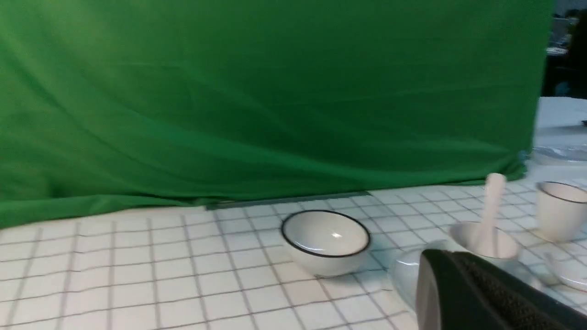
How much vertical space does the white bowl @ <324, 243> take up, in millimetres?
approximately 52 millimetres
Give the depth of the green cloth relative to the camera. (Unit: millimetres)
approximately 586 millimetres
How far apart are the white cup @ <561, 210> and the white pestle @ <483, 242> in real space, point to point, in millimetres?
approximately 218 millimetres
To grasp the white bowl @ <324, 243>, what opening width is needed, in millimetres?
approximately 103 millimetres
